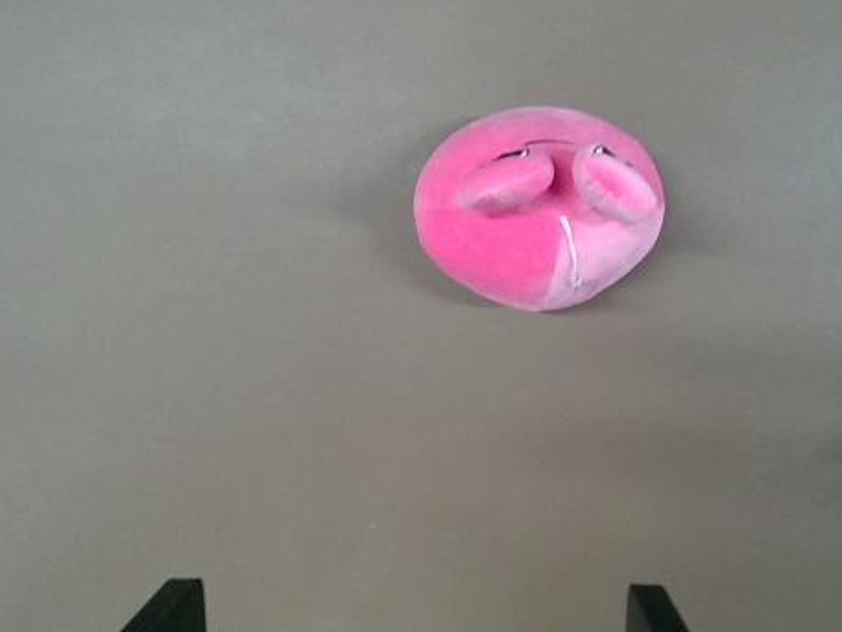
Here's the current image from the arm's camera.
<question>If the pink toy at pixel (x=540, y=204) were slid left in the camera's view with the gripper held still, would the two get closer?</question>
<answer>yes</answer>
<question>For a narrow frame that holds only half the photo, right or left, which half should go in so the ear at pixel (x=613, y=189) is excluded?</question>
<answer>left</answer>
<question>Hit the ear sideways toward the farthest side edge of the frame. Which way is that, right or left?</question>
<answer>left</answer>
